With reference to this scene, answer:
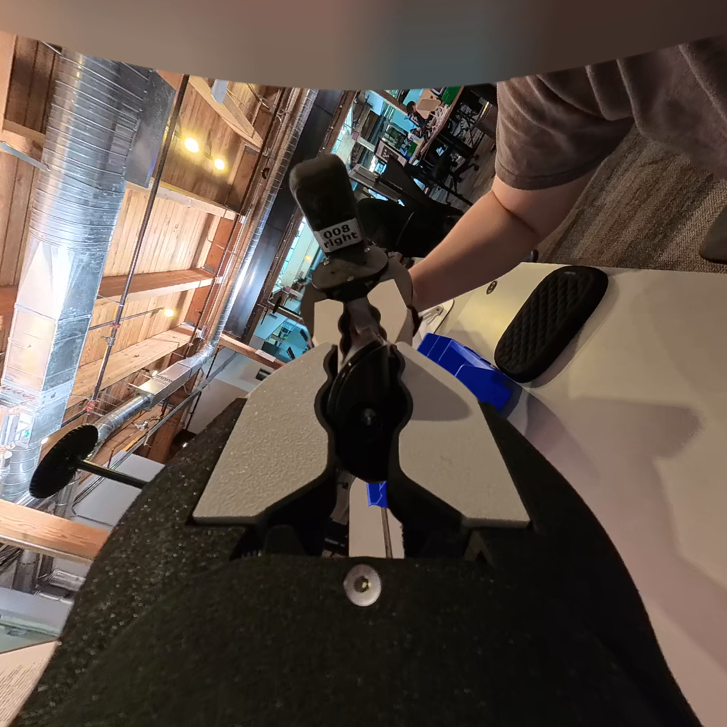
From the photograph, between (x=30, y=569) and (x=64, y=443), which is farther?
(x=30, y=569)

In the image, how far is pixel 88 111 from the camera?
5.864ft

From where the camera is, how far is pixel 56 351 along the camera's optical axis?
2.307 m

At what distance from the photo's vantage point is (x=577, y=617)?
49 millimetres

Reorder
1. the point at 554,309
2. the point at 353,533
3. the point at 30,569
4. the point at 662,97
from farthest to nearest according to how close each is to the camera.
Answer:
the point at 30,569 → the point at 353,533 → the point at 554,309 → the point at 662,97

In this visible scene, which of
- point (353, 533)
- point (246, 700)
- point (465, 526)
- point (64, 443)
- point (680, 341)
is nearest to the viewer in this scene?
point (246, 700)

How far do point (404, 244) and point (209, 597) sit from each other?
2.097 metres

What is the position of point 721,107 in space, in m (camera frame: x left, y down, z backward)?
(-0.215, -0.154, -0.186)

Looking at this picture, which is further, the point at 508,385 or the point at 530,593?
the point at 508,385

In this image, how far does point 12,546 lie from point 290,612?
191.55 inches

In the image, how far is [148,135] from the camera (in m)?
2.152

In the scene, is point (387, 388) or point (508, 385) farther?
point (508, 385)

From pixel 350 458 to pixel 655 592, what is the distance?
0.292 metres

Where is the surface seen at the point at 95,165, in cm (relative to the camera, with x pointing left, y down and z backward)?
(161.0, -119.3, -191.7)

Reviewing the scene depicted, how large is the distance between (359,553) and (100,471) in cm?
178.0

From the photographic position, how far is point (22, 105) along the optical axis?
7.236 ft

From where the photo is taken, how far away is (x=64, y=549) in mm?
2282

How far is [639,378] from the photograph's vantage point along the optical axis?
31.0cm

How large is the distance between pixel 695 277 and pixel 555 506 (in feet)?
1.291

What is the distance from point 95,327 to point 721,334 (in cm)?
513.9

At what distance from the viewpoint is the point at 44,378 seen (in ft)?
7.595

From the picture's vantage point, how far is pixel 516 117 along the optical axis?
30.5cm

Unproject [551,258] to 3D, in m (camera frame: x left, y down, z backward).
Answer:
(-1.076, -0.598, -1.769)
